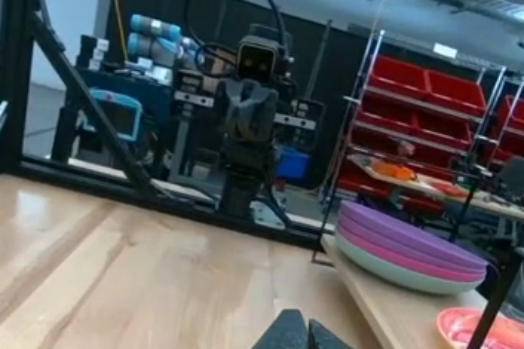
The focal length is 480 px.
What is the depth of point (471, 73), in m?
4.223
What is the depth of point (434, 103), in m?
3.683
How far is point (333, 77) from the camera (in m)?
4.215
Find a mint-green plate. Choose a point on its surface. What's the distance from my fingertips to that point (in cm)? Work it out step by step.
Where the fingertips would meet: at (298, 328), depth ≈ 10.9 cm
Mint-green plate: at (405, 278), depth ≈ 53.3 cm
Ahead = object depth − fingertip depth = 53.3 − 10.9 = 42.4 cm
Right of the fingertips ≈ 16.1 cm
Down from the fingertips ≈ 1.7 cm
Distance = √(ahead² + right² + down²) = √(42.4² + 16.1² + 1.7²) = 45.4 cm
